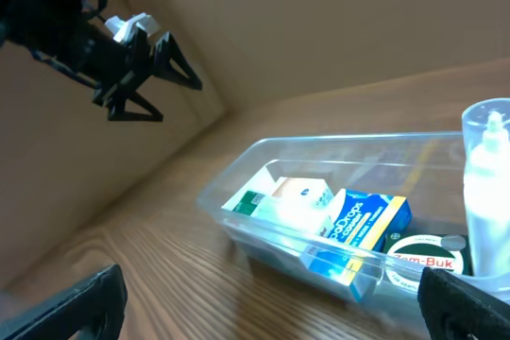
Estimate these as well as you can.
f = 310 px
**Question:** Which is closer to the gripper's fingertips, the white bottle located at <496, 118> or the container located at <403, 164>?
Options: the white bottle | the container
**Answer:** the white bottle

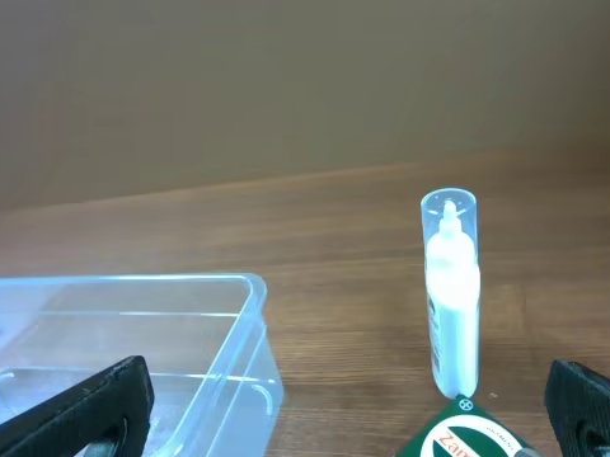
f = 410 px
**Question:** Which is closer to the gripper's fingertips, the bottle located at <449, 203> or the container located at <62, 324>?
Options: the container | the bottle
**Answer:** the bottle

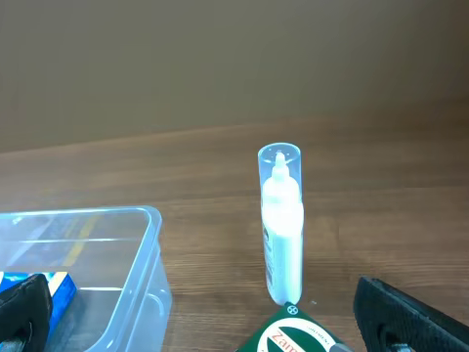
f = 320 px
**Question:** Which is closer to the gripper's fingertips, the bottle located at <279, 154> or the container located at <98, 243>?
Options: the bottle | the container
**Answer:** the bottle

